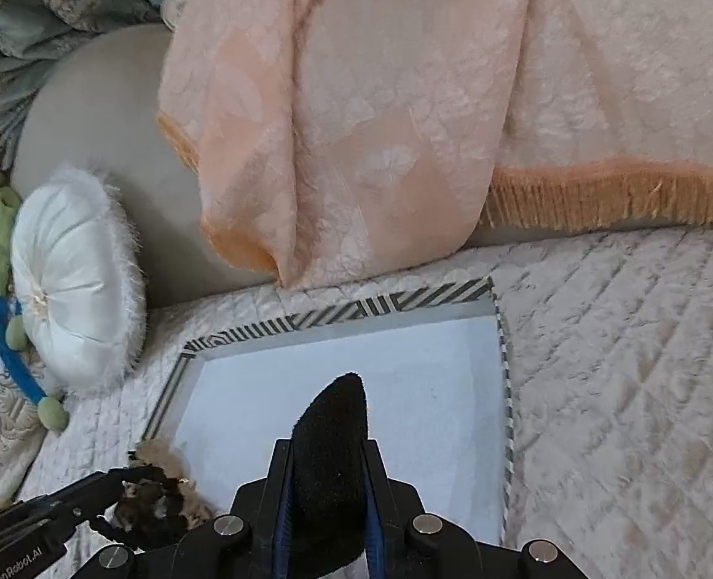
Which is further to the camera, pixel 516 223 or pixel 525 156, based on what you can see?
pixel 516 223

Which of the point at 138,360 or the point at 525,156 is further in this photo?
the point at 138,360

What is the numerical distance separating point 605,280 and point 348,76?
10.49 inches

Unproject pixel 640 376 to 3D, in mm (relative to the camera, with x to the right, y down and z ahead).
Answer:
(189, 46, 195)

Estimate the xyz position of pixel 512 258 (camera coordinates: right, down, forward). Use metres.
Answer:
(0.141, -0.032, 0.324)

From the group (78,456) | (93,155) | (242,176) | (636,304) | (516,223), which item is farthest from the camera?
(93,155)

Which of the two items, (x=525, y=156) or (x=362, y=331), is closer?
(x=525, y=156)

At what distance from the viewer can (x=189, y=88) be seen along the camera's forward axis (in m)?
0.361

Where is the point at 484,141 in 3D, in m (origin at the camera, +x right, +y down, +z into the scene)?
(0.096, -0.114, 0.260)

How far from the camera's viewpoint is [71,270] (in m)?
0.421

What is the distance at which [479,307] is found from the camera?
0.931 feet

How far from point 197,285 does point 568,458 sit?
560mm

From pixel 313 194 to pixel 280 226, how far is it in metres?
0.049

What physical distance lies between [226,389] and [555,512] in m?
0.315

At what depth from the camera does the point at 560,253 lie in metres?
0.302

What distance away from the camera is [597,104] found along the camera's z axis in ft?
0.711

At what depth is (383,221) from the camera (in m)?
0.350

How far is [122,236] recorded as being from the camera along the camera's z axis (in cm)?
44.9

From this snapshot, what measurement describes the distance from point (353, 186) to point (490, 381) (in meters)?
0.211

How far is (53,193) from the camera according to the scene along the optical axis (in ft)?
1.430

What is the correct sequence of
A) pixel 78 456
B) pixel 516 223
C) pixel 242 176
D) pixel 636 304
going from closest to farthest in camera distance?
pixel 636 304
pixel 516 223
pixel 242 176
pixel 78 456

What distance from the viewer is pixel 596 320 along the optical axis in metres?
0.240

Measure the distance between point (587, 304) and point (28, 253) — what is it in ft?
2.374
